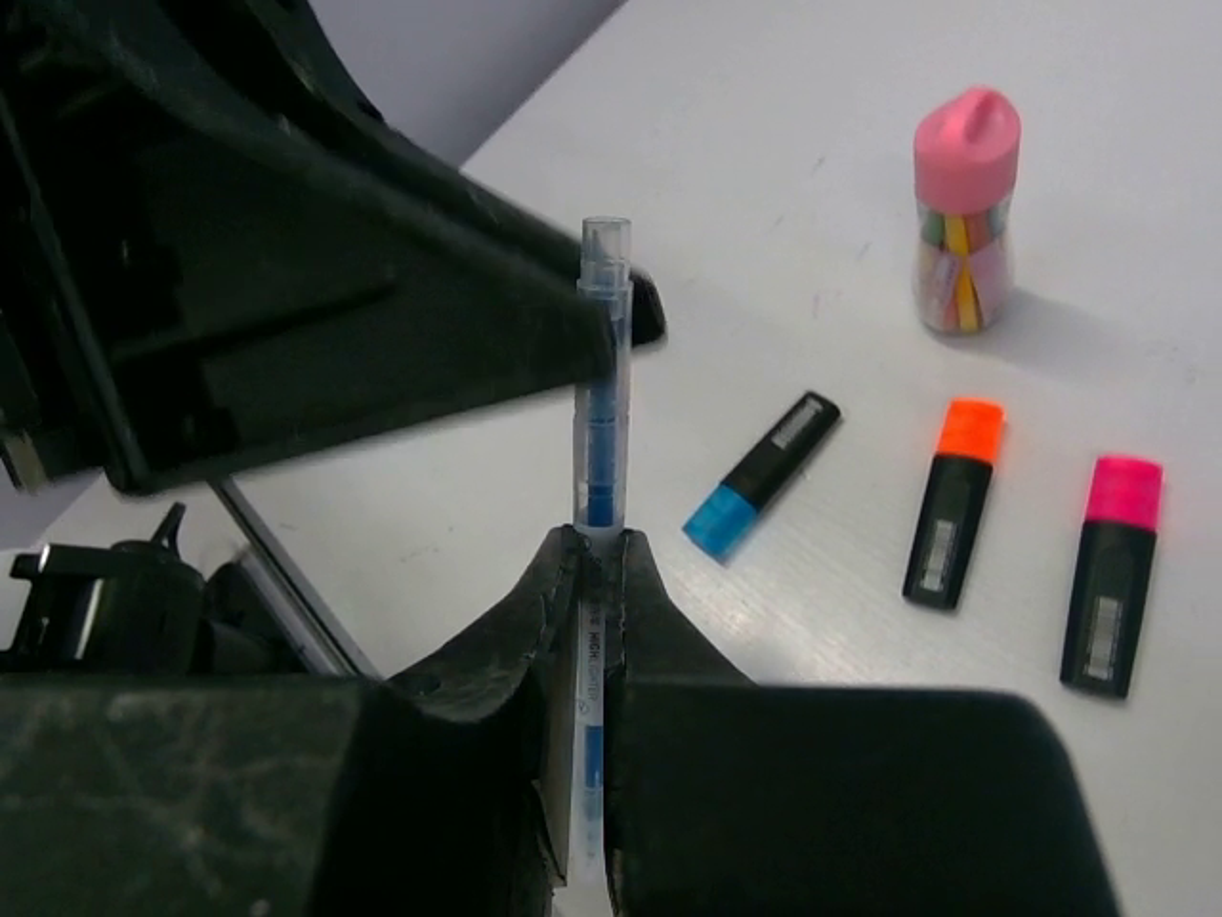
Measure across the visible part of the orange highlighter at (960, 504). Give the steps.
True size ≈ 2.6 cm
Edge pixels: (925, 495), (982, 510)
Size in the image = √((982 − 925)² + (510 − 495)²) = 59 px
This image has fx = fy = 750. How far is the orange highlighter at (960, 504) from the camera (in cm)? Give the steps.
Distance = focal length × true size / size in the image = 750 × 2.6 / 59 = 33.1 cm
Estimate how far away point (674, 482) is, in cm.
42.5
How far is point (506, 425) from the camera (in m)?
0.49
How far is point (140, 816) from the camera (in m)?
0.03
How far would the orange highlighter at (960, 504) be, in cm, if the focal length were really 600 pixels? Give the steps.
Distance = focal length × true size / size in the image = 600 × 2.6 / 59 = 26.4 cm
